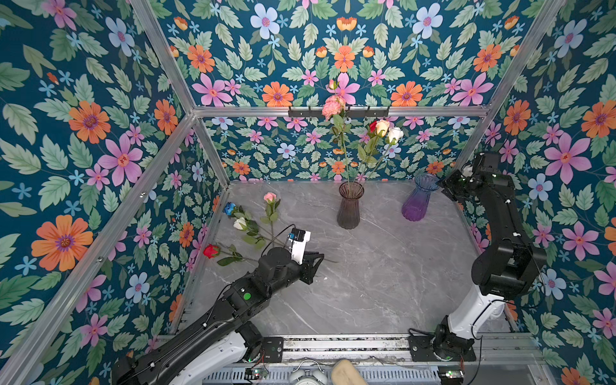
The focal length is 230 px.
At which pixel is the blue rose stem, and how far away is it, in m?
(230, 209), 1.059 m
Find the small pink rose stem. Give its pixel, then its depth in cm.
(271, 217), 106.6 cm
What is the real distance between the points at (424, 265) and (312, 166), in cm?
68.4
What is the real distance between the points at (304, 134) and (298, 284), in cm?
63.6
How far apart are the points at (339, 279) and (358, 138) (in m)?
0.616
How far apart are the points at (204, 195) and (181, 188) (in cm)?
16.9
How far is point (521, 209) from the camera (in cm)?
82.2
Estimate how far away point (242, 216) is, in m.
1.045
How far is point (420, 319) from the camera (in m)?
0.814
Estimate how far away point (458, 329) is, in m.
0.627
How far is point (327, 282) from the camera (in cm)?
89.6
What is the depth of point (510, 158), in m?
0.861
